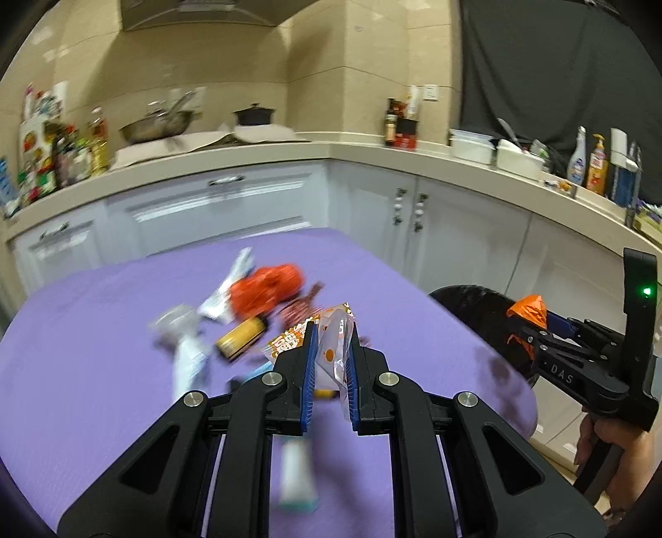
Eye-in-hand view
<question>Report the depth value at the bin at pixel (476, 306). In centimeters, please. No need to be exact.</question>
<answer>50</answer>
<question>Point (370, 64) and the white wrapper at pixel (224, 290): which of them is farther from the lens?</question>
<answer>point (370, 64)</answer>
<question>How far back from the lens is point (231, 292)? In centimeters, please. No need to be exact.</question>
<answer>28</answer>
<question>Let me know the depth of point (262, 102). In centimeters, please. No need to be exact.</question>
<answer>116</answer>
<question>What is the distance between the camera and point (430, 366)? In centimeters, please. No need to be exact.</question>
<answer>24</answer>
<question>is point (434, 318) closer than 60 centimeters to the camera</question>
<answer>Yep.</answer>
